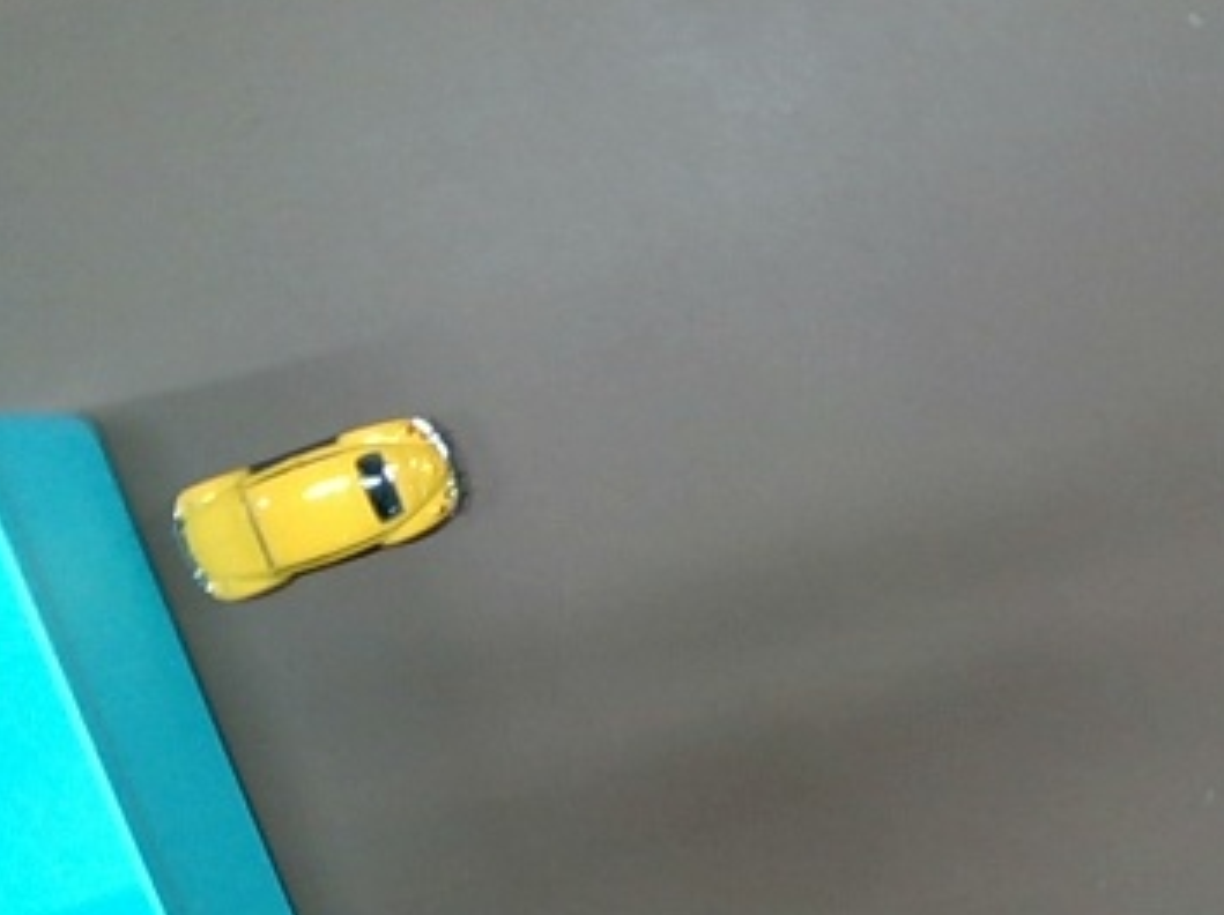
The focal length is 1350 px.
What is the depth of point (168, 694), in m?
0.507
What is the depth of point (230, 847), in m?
0.521
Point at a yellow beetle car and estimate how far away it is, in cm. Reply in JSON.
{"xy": [376, 486], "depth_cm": 49.9}
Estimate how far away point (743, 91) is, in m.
0.500
